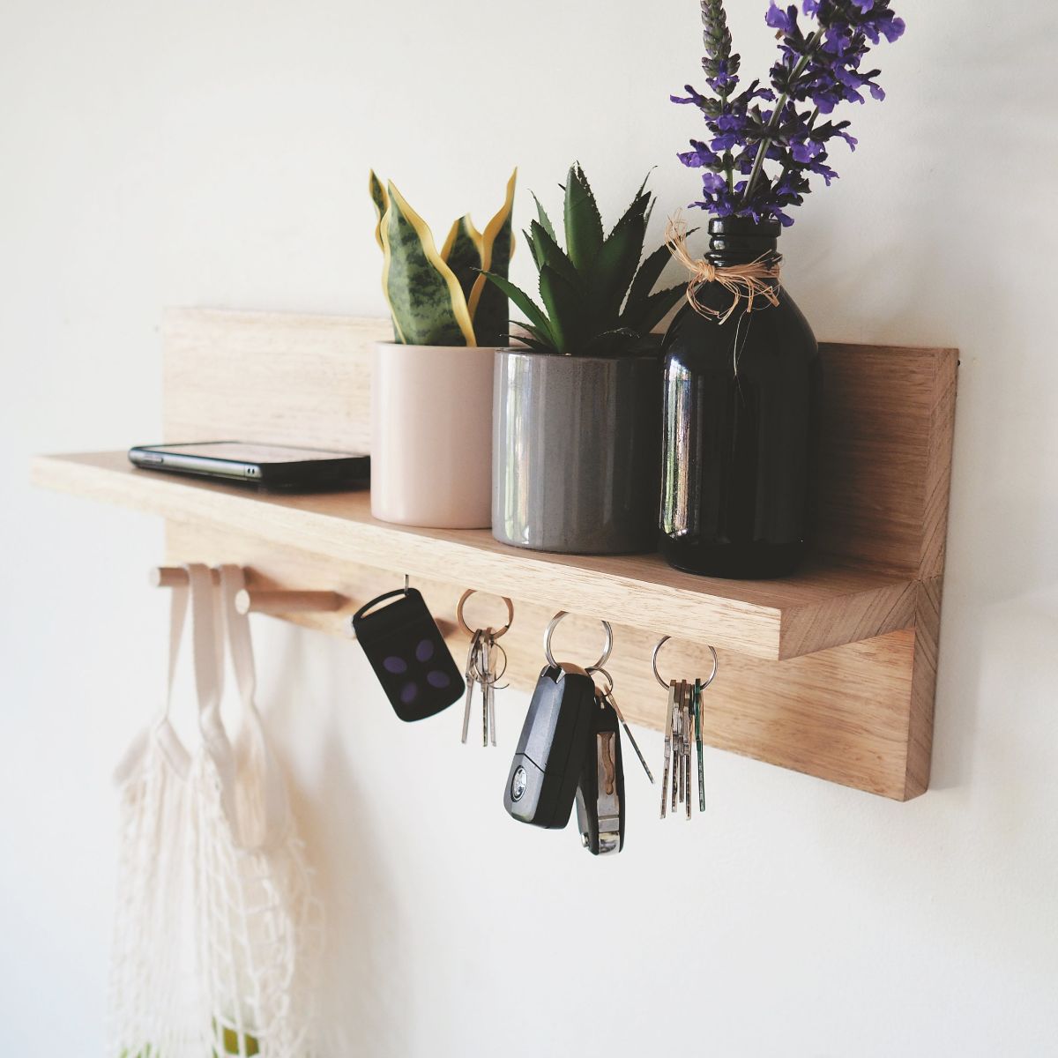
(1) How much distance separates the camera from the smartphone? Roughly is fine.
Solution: I'd estimate 1061 mm.
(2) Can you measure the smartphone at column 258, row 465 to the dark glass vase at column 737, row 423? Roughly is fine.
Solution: I'd say 328 mm.
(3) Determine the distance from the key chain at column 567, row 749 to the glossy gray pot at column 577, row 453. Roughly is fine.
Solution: The distance is about 148 mm.
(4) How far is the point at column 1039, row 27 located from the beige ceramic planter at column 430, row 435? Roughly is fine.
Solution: Around 359 mm.
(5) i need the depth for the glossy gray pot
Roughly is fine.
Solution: About 901 mm from the camera.
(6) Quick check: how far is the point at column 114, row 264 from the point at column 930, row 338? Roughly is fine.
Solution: About 706 mm, straight-line.
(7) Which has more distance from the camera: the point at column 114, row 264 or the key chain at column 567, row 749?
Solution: The point at column 114, row 264 lies farther out.
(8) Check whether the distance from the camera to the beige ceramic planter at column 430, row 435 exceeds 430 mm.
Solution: Yes
